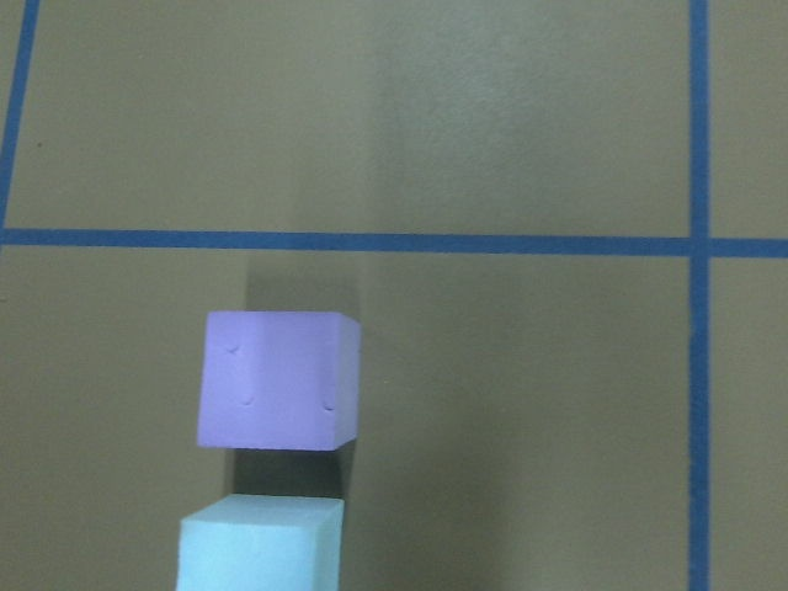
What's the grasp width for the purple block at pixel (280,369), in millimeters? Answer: Close to 75 millimeters.
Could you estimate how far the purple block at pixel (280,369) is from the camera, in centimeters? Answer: It's 24.9 centimeters away.
